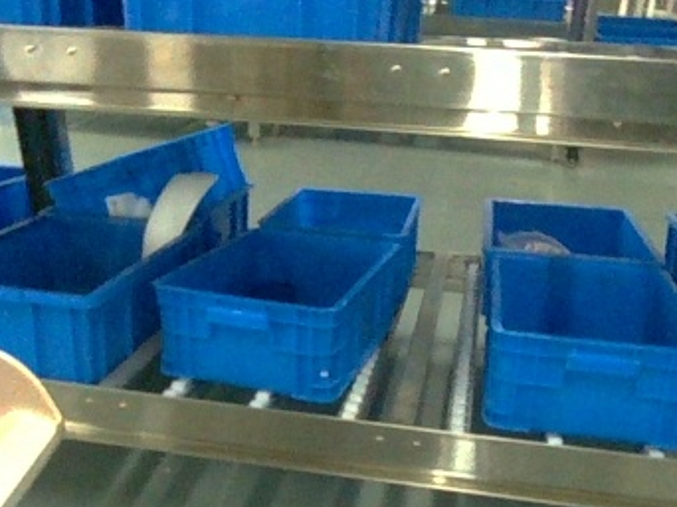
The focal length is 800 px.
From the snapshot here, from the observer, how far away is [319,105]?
3.099 ft

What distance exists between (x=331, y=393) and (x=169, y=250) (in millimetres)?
443

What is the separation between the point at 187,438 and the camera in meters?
1.10

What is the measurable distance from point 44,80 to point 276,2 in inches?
11.53

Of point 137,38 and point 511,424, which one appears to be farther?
point 511,424

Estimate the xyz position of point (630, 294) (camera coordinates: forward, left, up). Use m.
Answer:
(1.525, -0.563, -0.079)

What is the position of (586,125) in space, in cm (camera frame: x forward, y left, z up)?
(91.5, -28.3, 14.5)

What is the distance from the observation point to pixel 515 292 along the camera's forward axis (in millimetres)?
1564

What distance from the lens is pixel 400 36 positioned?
1.06 m

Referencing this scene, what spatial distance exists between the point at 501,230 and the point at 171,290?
939mm

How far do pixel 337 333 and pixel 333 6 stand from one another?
466mm

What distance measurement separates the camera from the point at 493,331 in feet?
3.88

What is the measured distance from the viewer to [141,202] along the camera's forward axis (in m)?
1.71

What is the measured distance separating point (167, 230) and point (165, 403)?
55.7 cm

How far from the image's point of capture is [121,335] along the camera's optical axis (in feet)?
3.98

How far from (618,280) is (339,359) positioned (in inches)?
24.99

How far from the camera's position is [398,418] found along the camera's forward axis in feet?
3.88

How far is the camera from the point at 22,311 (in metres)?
1.12

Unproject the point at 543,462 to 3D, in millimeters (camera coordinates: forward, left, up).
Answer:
(1016, -267, -273)
